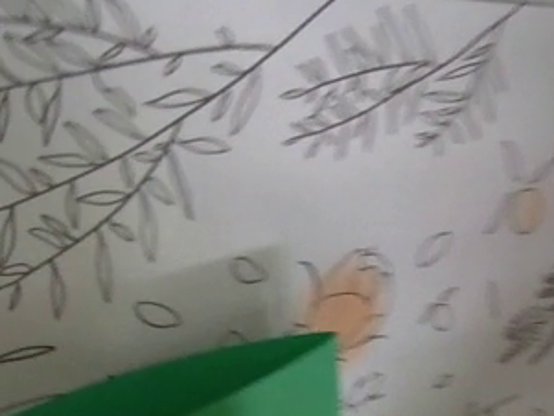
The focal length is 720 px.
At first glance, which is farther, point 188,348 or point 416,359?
point 416,359

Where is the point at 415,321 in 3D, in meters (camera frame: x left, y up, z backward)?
(-0.025, -0.021, -0.130)

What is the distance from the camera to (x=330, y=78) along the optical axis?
0.111 meters

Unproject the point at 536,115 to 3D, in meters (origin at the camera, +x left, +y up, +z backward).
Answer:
(-0.050, 0.018, -0.140)

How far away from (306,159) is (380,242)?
0.071 ft

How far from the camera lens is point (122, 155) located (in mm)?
94

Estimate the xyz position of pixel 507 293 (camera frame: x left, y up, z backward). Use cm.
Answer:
(-4.6, -1.7, -14.4)

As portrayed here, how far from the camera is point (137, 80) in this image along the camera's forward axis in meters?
0.094

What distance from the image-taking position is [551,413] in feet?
0.528

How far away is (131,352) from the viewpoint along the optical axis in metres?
0.098

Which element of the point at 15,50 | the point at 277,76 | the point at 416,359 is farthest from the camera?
the point at 416,359

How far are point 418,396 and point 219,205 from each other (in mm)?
59

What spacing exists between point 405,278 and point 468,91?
0.113 ft

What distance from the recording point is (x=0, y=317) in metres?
0.087

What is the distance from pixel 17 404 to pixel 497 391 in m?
0.100

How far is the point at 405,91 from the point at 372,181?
0.62 inches

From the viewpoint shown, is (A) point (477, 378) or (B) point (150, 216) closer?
(B) point (150, 216)

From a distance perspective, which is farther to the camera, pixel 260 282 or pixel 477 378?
pixel 477 378

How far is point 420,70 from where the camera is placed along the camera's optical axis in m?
0.121

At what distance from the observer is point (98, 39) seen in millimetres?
90

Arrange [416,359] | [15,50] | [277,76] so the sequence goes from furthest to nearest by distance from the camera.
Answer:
[416,359] → [277,76] → [15,50]

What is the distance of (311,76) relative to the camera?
109mm

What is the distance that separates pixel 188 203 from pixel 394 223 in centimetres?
4.0
